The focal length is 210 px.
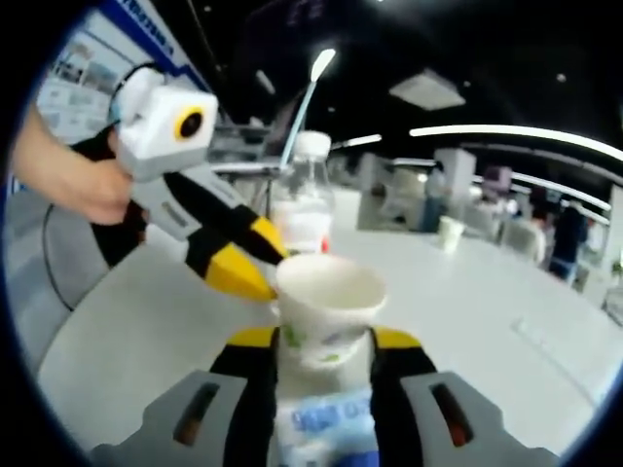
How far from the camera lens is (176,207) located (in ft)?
0.369

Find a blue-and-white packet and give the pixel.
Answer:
(324,428)

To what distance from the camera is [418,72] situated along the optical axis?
6.184 ft

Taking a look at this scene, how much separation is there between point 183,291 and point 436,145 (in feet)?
16.690

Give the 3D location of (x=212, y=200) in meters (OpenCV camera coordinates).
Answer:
(-0.089, -0.030, 0.151)

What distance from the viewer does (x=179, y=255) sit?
11.09 inches

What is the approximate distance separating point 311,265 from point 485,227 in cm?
285.8

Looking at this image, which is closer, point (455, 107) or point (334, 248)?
point (334, 248)

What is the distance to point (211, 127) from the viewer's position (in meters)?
0.134

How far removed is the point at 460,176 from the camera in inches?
148.36

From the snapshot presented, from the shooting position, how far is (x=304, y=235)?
167mm

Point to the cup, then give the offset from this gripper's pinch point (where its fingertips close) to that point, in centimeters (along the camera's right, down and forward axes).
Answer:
(331,316), offset (-0.6, -1.5, -2.8)

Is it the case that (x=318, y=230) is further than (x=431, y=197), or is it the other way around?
(x=431, y=197)

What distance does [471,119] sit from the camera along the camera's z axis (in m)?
2.540

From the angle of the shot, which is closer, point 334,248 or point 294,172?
point 294,172

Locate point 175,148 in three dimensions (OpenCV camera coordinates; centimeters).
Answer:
(-10.4, -6.4, 11.1)

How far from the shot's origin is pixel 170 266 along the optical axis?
246mm

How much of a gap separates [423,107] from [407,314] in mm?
3977

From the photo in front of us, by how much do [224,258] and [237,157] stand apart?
4.651 m
